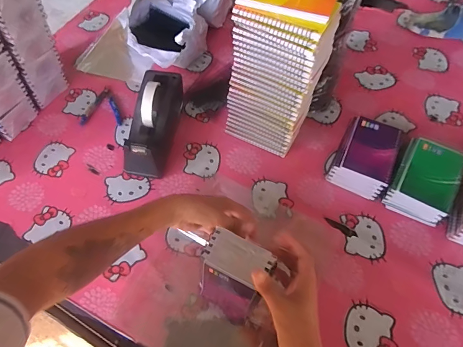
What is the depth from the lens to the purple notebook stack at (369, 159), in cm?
66.1
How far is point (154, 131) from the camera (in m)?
0.656
